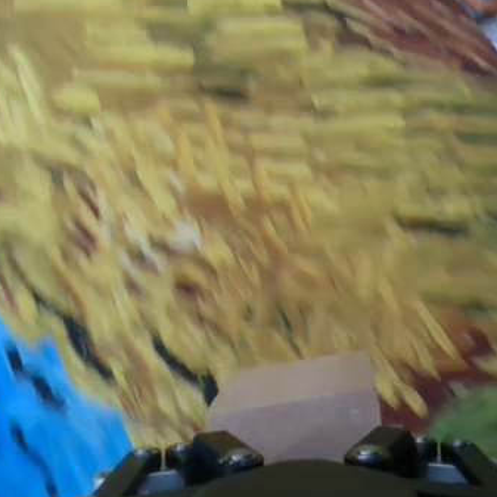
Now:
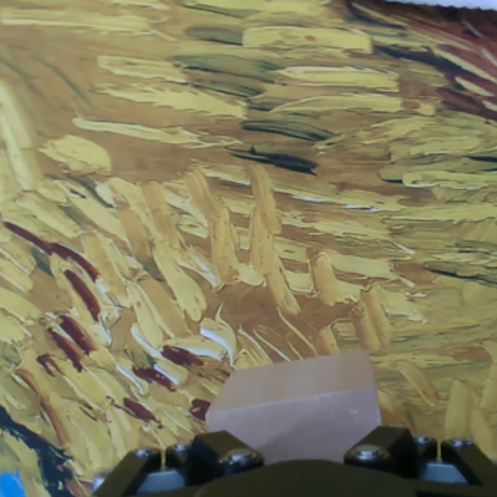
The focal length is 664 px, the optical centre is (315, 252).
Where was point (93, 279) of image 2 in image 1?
[94, 190]
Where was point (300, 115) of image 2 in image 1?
[233, 57]
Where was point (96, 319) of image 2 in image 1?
[99, 220]
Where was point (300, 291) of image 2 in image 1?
[244, 191]
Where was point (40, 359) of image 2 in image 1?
[63, 254]
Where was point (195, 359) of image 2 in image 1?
[172, 251]
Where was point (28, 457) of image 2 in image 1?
[58, 321]
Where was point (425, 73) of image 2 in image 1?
[322, 18]
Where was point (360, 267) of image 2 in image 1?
[287, 170]
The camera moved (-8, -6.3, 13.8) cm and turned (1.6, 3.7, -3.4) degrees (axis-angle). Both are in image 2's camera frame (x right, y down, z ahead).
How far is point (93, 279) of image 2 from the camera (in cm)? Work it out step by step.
In image 1: (94, 190)
Lens distortion: small
Without the rotation = (94, 190) rotated by (-1.6, -3.7, 3.4) degrees = (50, 193)
Shift in y = 193 - 279 = -86 px
Pixels from centre = 193 - 252 = -59 px
Depth = (focal length × move down - pixels from centre × move ahead) / shift = (664 × (-6.3) - (-59) × 13.8) / (-86) = (-4183.2 - (-814.2)) / (-86) = -3369 / (-86) = 39.2 cm
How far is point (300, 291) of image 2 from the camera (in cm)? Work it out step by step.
In image 1: (244, 191)
Lens distortion: small
Without the rotation = (244, 191) rotated by (-1.6, -3.7, 3.4) degrees = (204, 204)
Shift in x = 204 - 300 = -96 px
Pixels from centre = 204 - 315 = -111 px
Depth = (focal length × move right - pixels from centre × move ahead) / shift = (664 × (-8) - (-111) × 13.8) / (-96) = (-5312 - (-1531.8)) / (-96) = -3780.2 / (-96) = 39.4 cm
